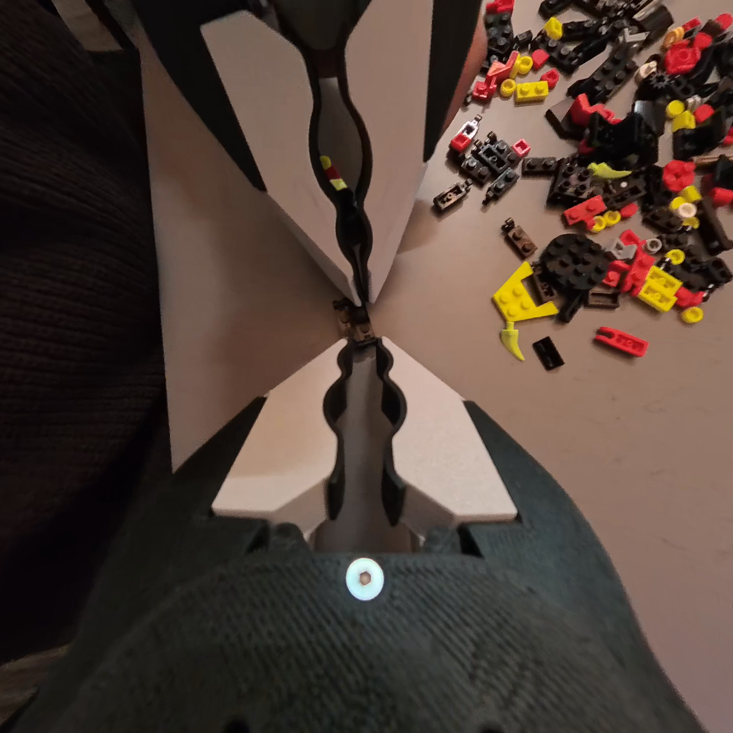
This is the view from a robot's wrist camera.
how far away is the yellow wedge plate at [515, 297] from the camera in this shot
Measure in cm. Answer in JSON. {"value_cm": 16.0}
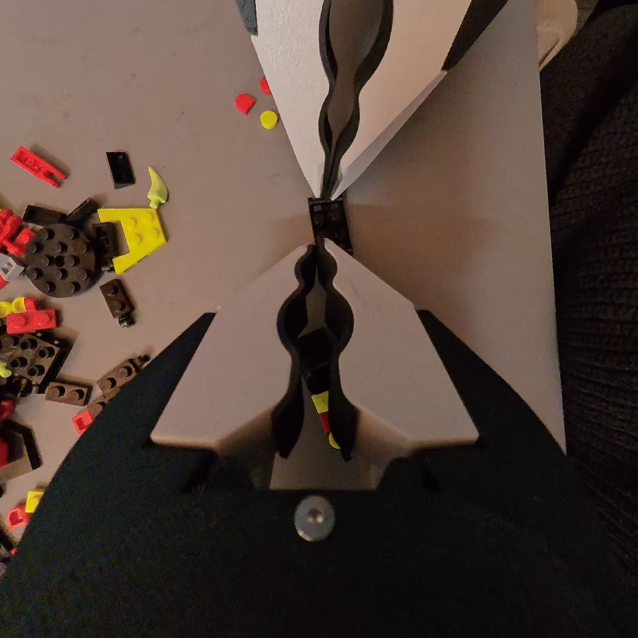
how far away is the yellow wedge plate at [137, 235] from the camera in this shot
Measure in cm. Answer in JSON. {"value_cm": 15.0}
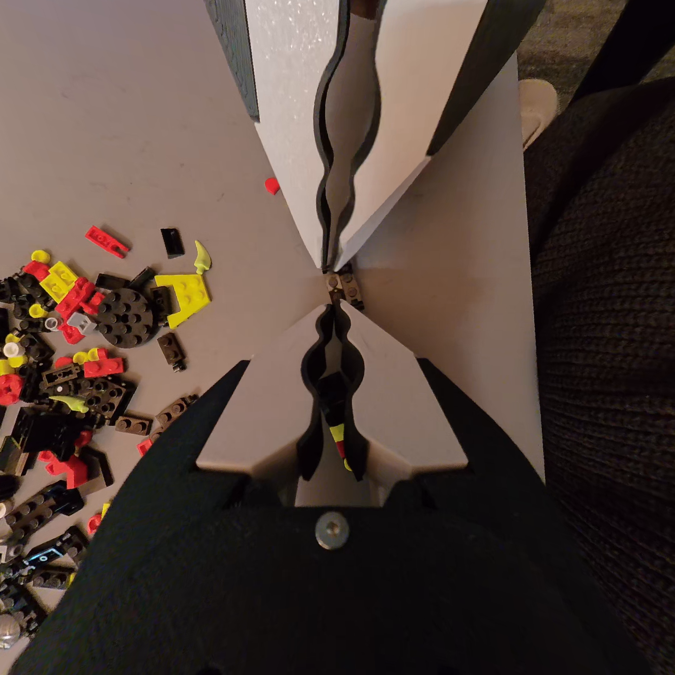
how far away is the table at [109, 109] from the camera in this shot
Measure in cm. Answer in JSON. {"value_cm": 17.0}
